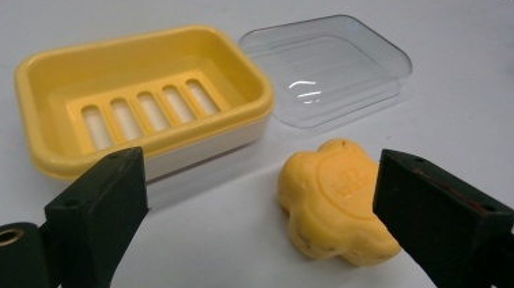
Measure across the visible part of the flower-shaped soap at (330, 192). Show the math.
Physical size ≈ 5.7 cm
Edges: (318, 149), (350, 262)
Size in the image = √((350 - 318)² + (262 - 149)²) = 117 px
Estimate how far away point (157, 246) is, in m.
0.14
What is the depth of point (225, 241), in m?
0.15
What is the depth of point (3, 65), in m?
0.21
